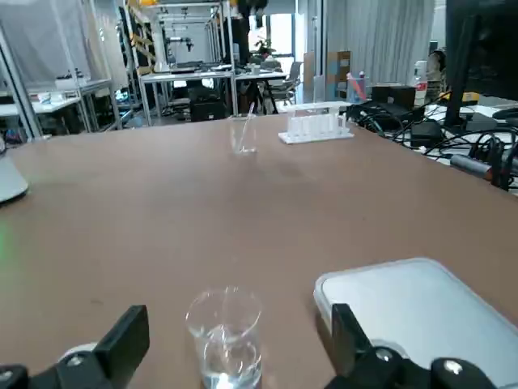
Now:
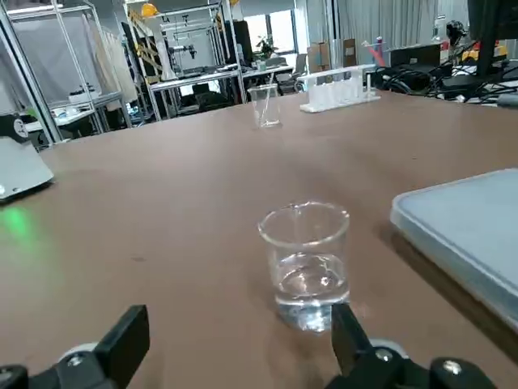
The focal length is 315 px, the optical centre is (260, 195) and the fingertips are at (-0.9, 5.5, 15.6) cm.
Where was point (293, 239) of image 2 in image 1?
[219, 321]
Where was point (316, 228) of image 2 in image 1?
[236, 318]
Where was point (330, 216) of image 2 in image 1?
[247, 309]
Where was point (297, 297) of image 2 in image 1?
[218, 369]
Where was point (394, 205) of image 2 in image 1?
[317, 286]
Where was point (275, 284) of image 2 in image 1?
[201, 356]
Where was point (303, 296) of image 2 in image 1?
[221, 373]
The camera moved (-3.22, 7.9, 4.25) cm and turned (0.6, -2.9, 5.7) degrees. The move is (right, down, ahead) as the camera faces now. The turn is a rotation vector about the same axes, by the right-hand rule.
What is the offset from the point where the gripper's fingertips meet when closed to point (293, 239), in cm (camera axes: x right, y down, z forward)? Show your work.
In image 1: (219, 321)
Lens distortion: small
Corrected for the turn = (219, 321) rotated by (-0.6, 2.9, -5.7) degrees = (248, 327)
Shift in y = 327 - 239 = 88 px
Pixels from centre = 327 - 195 = 132 px
Depth = (focal length · move down - pixels from centre · move ahead) / shift = (315 · 7.9 - 132 · 4.25) / 88 = (2488.5 - 561) / 88 = 1927.5 / 88 = 21.9 cm
Right of the camera = (x - centre x) · depth / focal length = (293 - 260) · 21.9 / 315 = 2.3 cm
Down from the camera = (y - centre y) · depth / focal length = (239 - 195) · 21.9 / 315 = 3.1 cm
Offset = (right, down, depth) - fingertips = (2.3, 3.1, 21.9) - (-0.9, 5.5, 15.6) = (3.2, -2.4, 6.3) cm
Between the fingers? no
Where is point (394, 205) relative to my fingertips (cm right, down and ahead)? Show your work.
In image 1: (317, 286)
Lens distortion: small
Corrected for the turn = (317, 286) rotated by (-0.6, 2.9, -5.7) degrees = (343, 284)
Shift in y = 284 - 205 = 79 px
Pixels from centre = 284 - 195 = 89 px
Depth = (focal length · move down - pixels from centre · move ahead) / shift = (315 · 7.9 - 89 · 4.25) / 79 = (2488.5 - 378.25) / 79 = 2110.25 / 79 = 26.7 cm
Right of the camera = (x - centre x) · depth / focal length = (394 - 260) · 26.7 / 315 = 11.4 cm
Down from the camera = (y - centre y) · depth / focal length = (205 - 195) · 26.7 / 315 = 0.8 cm
Offset = (right, down, depth) - fingertips = (11.4, 0.8, 26.7) - (-0.9, 5.5, 15.6) = (12.3, -4.7, 11.1) cm
Between the fingers? no
